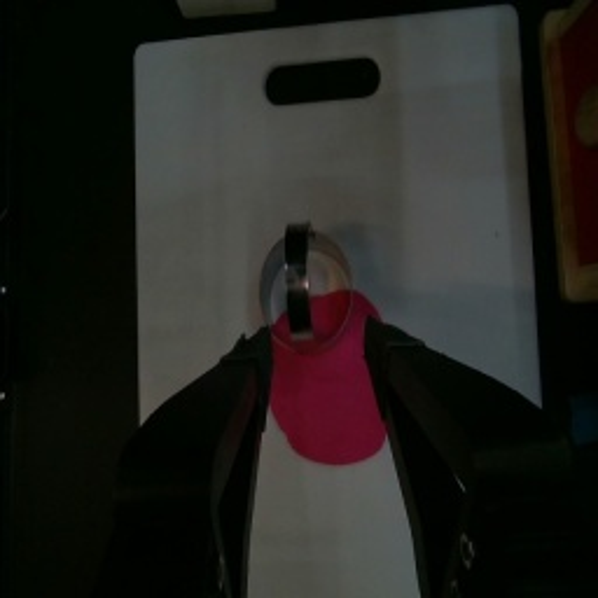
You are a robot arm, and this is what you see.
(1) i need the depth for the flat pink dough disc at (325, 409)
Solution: About 24.1 cm
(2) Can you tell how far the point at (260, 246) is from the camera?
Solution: About 25.4 cm
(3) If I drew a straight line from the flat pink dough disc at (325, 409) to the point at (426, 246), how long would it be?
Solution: About 10.6 cm
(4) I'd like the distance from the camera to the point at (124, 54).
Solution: About 26.7 cm
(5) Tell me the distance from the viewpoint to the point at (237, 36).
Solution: About 26.0 cm
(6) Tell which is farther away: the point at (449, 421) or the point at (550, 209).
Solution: The point at (550, 209)
